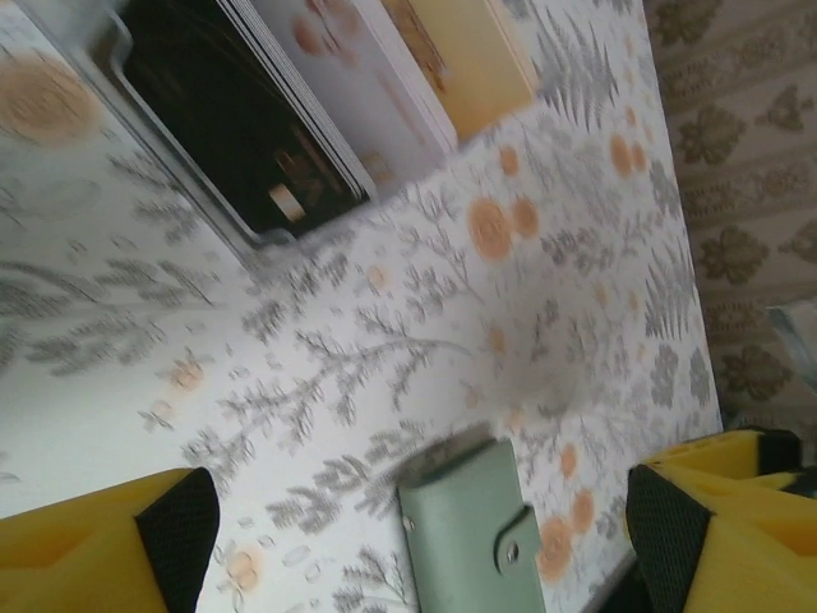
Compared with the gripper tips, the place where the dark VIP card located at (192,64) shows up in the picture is higher.
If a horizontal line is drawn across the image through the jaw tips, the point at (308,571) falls below it.
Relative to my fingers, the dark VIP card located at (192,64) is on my left.
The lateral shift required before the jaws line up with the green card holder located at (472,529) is 2.7 cm to the right.
